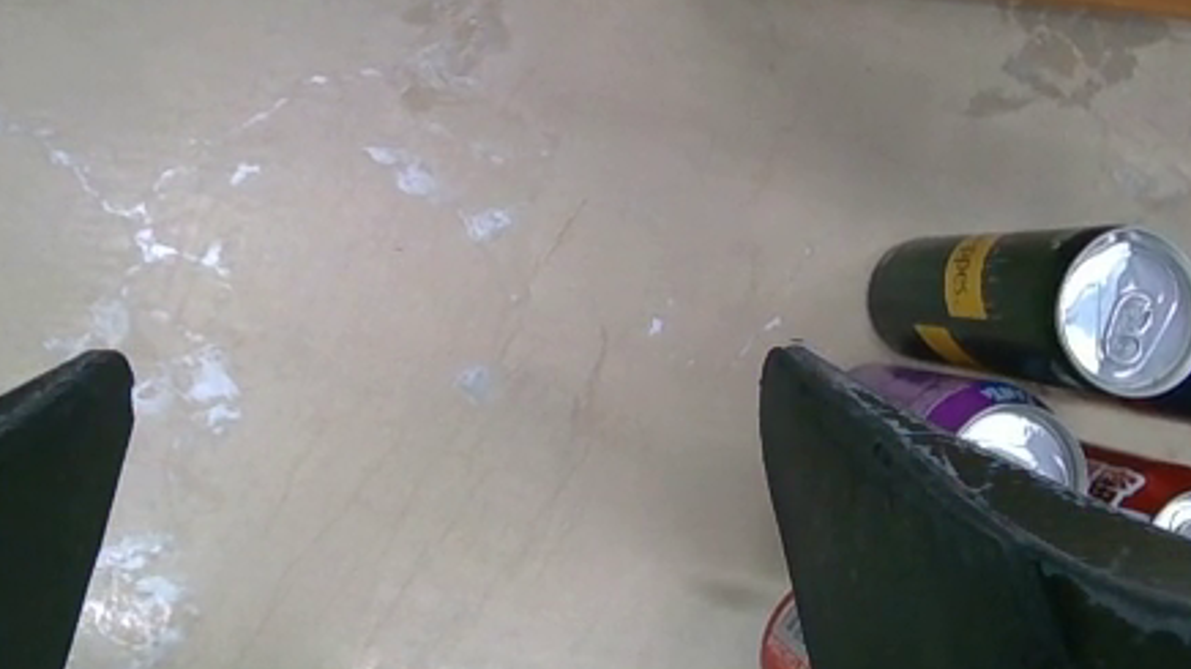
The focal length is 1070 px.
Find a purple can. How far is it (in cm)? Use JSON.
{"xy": [1001, 419], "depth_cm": 37.3}
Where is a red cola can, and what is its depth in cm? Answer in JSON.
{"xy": [1178, 498], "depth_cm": 37.5}
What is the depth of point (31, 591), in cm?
11.7
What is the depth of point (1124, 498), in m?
0.385
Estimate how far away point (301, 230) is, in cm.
45.7
